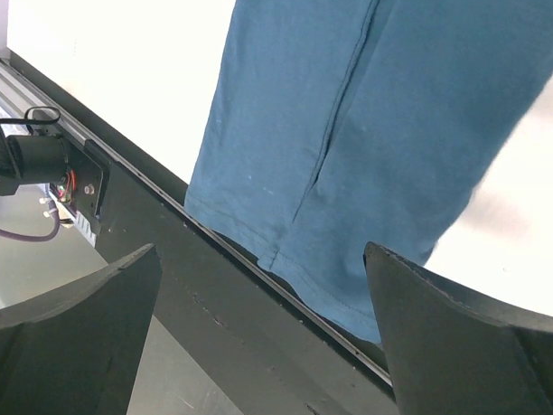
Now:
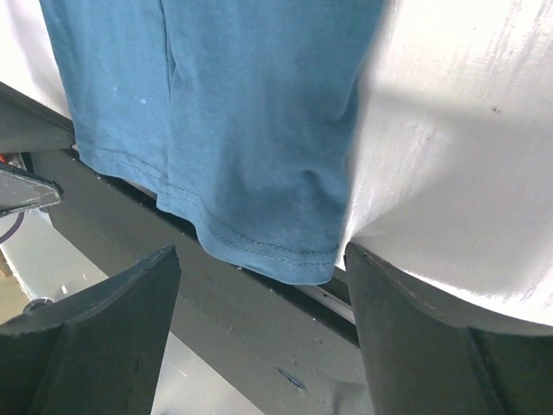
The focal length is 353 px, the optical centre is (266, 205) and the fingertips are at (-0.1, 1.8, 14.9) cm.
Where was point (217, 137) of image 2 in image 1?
[331, 235]
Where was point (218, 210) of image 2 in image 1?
[324, 281]
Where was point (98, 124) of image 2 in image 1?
[219, 193]
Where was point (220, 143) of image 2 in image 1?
[333, 239]
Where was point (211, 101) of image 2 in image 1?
[336, 213]
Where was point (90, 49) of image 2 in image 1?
[239, 146]
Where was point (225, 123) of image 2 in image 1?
[341, 228]
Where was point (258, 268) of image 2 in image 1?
[342, 324]
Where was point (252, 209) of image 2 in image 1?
[352, 286]
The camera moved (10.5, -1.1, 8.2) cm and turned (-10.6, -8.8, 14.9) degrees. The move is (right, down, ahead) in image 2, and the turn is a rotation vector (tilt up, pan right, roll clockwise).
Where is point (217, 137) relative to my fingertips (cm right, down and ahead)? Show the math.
In image 1: (331, 235)
Lens distortion: small
Corrected for the turn = (331, 235) rotated by (10.6, 8.8, -14.9) degrees = (386, 144)
Disparity in x = 386 - 217 = 169 px
Pixels from centre = 386 - 266 = 120 px
Depth = (focal length × move right - pixels from centre × move ahead) / disparity = (353 × 10.5 - 120 × 8.2) / 169 = (3706.5 - 984) / 169 = 2722.5 / 169 = 16.1 cm
Right of the camera = (x - centre x) × depth / focal length = (217 - 266) × 16.1 / 353 = -2.2 cm
Down from the camera = (y - centre y) × depth / focal length = (137 - 205) × 16.1 / 353 = -3.1 cm
Offset = (right, down, depth) - fingertips = (-2.2, -3.1, 16.1) - (-0.1, 1.8, 14.9) = (-2.1, -4.9, 1.2) cm
If I closed now, would that point be between the fingertips? no
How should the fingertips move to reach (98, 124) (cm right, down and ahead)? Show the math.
In image 1: (219, 193)
Lens distortion: small
Corrected for the turn = (219, 193) rotated by (10.6, 8.8, -14.9) degrees = (263, 133)
Disparity in x = 263 - 98 = 165 px
Pixels from centre = 263 - 266 = -3 px
Depth = (focal length × move right - pixels from centre × move ahead) / disparity = (353 × 10.5 - (-3) × 8.2) / 165 = (3706.5 - (-24.6)) / 165 = 3731.1 / 165 = 22.6 cm
Right of the camera = (x - centre x) × depth / focal length = (98 - 266) × 22.6 / 353 = -10.8 cm
Down from the camera = (y - centre y) × depth / focal length = (124 - 205) × 22.6 / 353 = -5.2 cm
Offset = (right, down, depth) - fingertips = (-10.8, -5.2, 22.6) - (-0.1, 1.8, 14.9) = (-10.7, -7.0, 7.7) cm
If I closed now, would that point be between the fingertips? no
